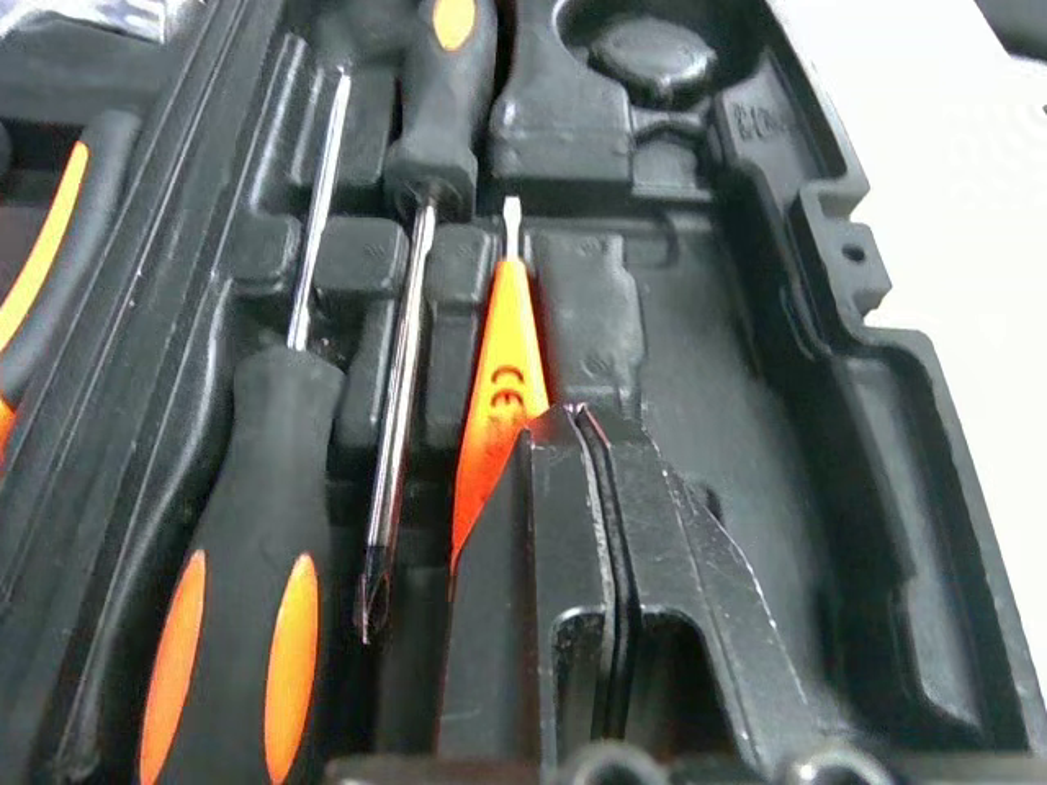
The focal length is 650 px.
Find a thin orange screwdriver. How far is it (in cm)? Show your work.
Position in the image: (496, 385)
Opposite edges: (473, 381), (547, 395)
Apparent size = sqrt((547 - 473)^2 + (395 - 381)^2) = 75 px
True size: about 1.3 cm
Depth = focal length * true size / apparent size = 650 * 1.3 / 75 = 11.3 cm
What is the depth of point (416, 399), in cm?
11.7
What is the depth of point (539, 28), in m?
0.169
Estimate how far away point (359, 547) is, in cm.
10.8
